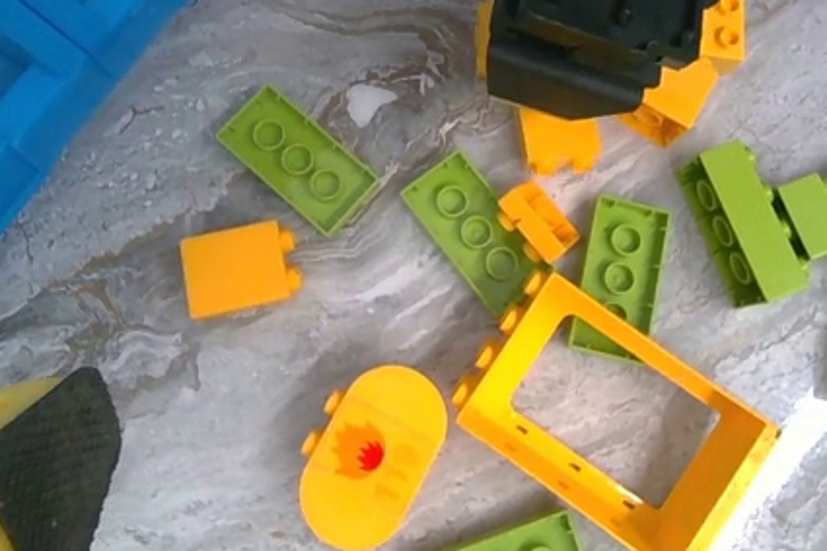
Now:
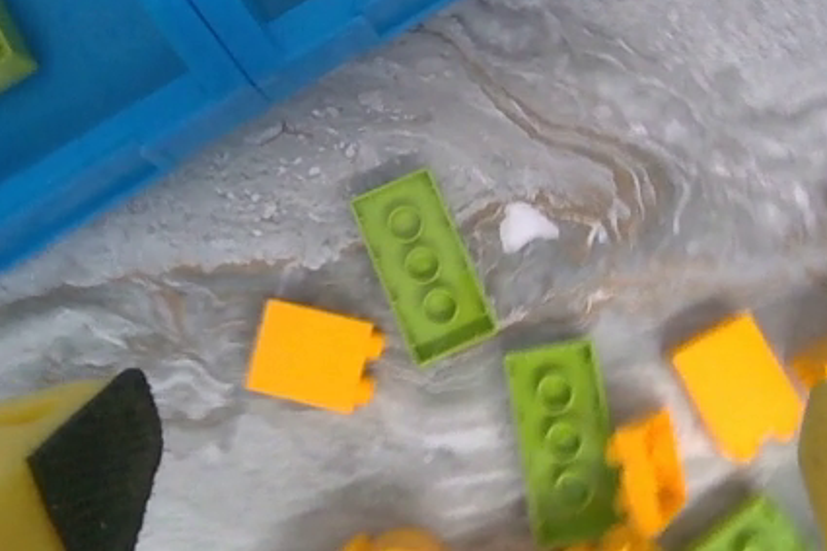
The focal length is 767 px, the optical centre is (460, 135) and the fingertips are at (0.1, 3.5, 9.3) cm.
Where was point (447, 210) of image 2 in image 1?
[300, 110]
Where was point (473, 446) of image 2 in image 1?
[403, 284]
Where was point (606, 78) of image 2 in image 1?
out of view
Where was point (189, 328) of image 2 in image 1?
[121, 305]
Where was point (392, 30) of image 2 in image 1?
out of view
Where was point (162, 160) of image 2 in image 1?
[38, 159]
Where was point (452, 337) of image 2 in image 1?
[347, 203]
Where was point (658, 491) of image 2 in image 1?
[553, 230]
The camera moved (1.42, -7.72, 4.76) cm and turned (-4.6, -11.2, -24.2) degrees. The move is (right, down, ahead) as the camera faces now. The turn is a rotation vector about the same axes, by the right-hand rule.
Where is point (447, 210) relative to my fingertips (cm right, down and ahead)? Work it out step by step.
In image 1: (300, 110)
Lens distortion: small
Corrected for the turn = (300, 110) rotated by (4.6, 11.2, 24.2) degrees = (484, 19)
Parallax in y = 19 - 210 = -191 px
Pixels from centre = 19 - 135 = -116 px
Depth = (focal length * move down - pixels from centre * move ahead) / parallax = (767 * (-7.72) - (-116) * 4.76) / (-191) = (-5921.24 - (-552.16)) / (-191) = -5369.08 / (-191) = 28.1 cm
Right of the camera = (x - centre x) * depth / focal length = (447 - 460) * 28.1 / 767 = -0.5 cm
Down from the camera = (y - centre y) * depth / focal length = (210 - 135) * 28.1 / 767 = 2.7 cm
From the fingertips = (right, down, depth) - fingertips = (-0.5, 2.7, 28.1) - (0.1, 3.5, 9.3) = (-0.6, -0.8, 18.8) cm
If I closed now, would that point be between the fingertips? no
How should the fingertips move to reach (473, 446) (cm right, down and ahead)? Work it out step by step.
In image 1: (403, 284)
Lens distortion: small
Corrected for the turn = (403, 284) rotated by (4.6, 11.2, 24.2) degrees = (506, 217)
Parallax in y = 217 - 446 = -229 px
Pixels from centre = 217 - 135 = 82 px
Depth = (focal length * move down - pixels from centre * move ahead) / parallax = (767 * (-7.72) - 82 * 4.76) / (-229) = (-5921.24 - 390.32) / (-229) = -6311.56 / (-229) = 27.6 cm
Right of the camera = (x - centre x) * depth / focal length = (473 - 460) * 27.6 / 767 = 0.5 cm
Down from the camera = (y - centre y) * depth / focal length = (446 - 135) * 27.6 / 767 = 11.2 cm
From the fingertips = (right, down, depth) - fingertips = (0.5, 11.2, 27.6) - (0.1, 3.5, 9.3) = (0.4, 7.7, 18.3) cm
If I closed now, would that point be between the fingertips? no
